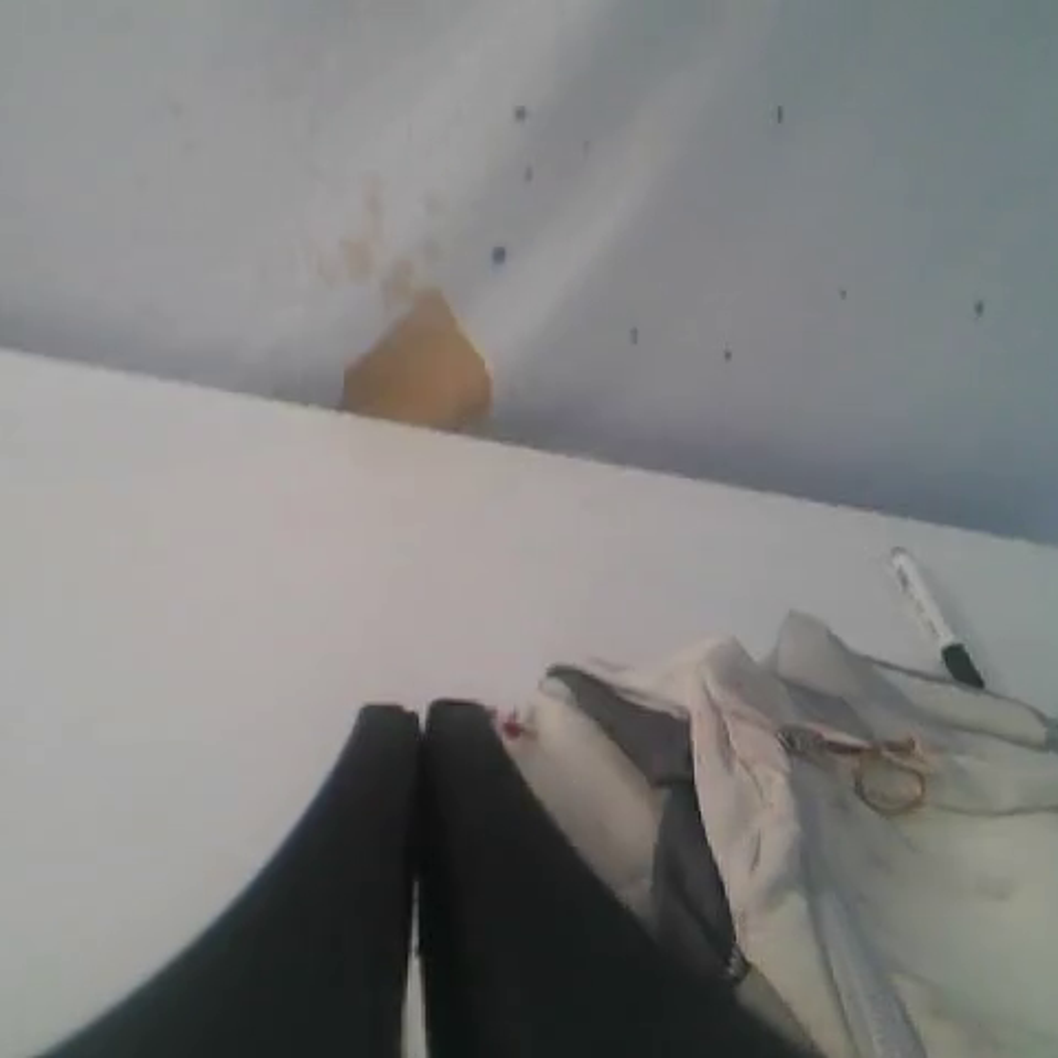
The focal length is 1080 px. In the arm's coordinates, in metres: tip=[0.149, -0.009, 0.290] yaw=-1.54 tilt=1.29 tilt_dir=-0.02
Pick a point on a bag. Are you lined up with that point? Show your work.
Bag: pixel (856, 862)
Going straight down, the gripper lands: below the picture
Error right in the picture: about 0.196 m
Error up in the picture: about 0.156 m
Picture right, in the arm's axes = (cos(yaw), sin(yaw)) = (cos(-1.54), sin(-1.54)) = (0.031, -1.000)
Picture up, in the arm's axes = (-sin(yaw), cos(yaw)) = (1.000, 0.031)
Move = error right * picture right + error up * picture up = 0.196 * (0.031, -1.000) + 0.156 * (1.000, 0.031) = (0.162, -0.191) m
Target = tip + move = (0.149, -0.009) + (0.162, -0.191) = (0.311, -0.200) m
Distance to move = sqrt(0.162^2 + (-0.191)^2) = 0.250 m
Lined up (within 0.02 m)? 0.250 >= 0.02, so no
